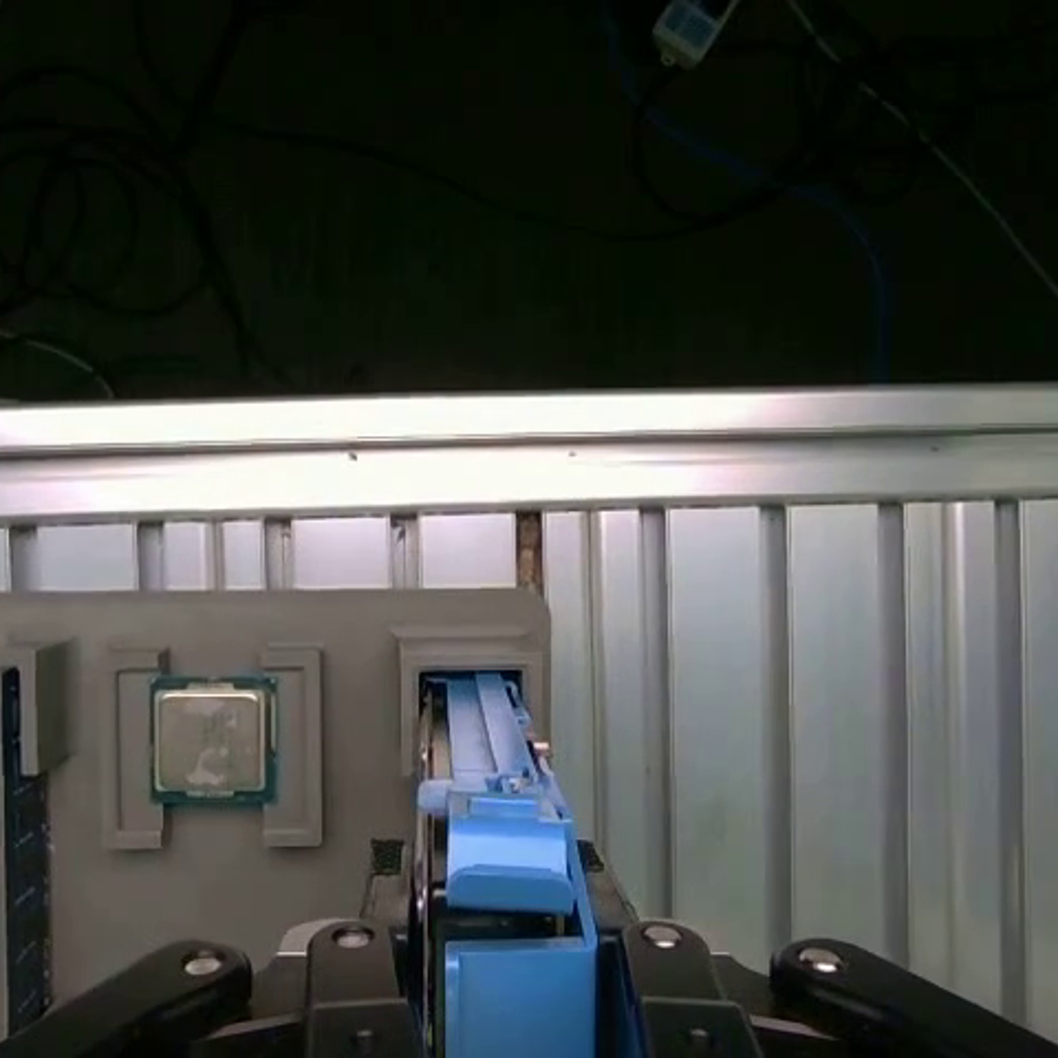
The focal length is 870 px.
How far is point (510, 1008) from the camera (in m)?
0.109
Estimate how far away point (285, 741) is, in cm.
26.0
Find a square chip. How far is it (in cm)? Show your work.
Pixel: (212, 726)
Opposite edges: (213, 679), (213, 803)
Size in the image = 803 - 679 = 124 px
True size ≈ 3.7 cm
Depth = focal length * true size / size in the image = 870 * 3.7 / 124 = 26.0 cm
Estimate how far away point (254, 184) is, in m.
1.090
